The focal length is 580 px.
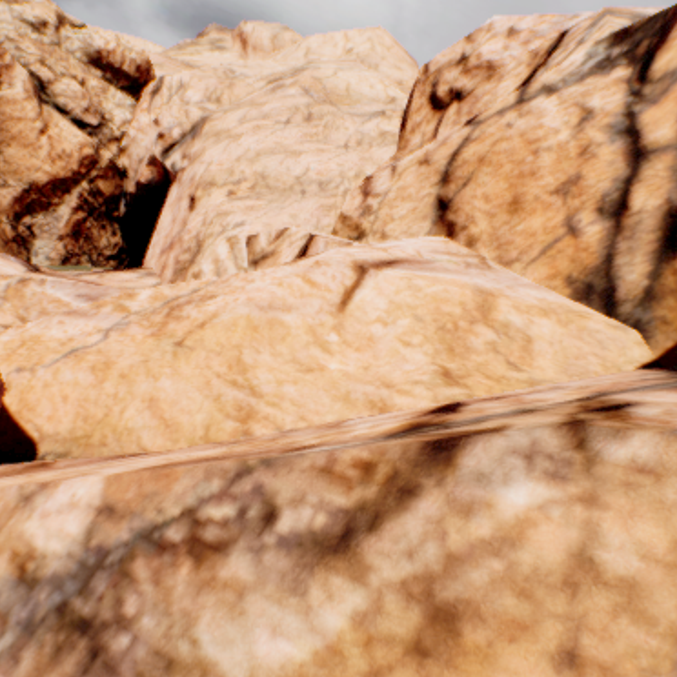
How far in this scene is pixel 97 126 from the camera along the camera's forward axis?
25.7m

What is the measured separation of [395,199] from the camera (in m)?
14.1

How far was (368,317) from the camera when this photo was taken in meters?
9.32

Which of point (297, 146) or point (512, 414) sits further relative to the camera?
point (297, 146)

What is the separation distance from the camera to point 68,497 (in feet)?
13.1

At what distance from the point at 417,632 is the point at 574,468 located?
1.11 meters

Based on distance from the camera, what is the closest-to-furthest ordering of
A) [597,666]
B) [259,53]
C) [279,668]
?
1. [597,666]
2. [279,668]
3. [259,53]

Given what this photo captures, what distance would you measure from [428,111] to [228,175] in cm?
645

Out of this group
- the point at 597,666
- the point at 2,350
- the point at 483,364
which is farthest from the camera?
the point at 2,350

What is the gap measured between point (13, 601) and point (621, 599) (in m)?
3.41

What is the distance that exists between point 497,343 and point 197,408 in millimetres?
4540

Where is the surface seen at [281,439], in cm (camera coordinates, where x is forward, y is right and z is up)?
(540, -54, -95)

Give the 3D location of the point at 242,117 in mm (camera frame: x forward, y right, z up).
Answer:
(20805, -3361, 7719)

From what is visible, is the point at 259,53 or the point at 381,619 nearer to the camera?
the point at 381,619

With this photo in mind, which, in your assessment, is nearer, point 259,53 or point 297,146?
point 297,146

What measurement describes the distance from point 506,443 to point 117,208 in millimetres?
27248

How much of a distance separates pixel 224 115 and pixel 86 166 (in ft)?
23.6

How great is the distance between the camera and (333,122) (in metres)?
20.4

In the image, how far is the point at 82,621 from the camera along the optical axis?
10.4 feet

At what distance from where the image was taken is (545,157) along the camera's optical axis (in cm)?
1133

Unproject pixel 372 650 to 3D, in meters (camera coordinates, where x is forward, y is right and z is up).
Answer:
(2.76, 0.16, -1.52)

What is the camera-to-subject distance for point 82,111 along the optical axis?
82.0 ft

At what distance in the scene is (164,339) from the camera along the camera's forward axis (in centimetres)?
977
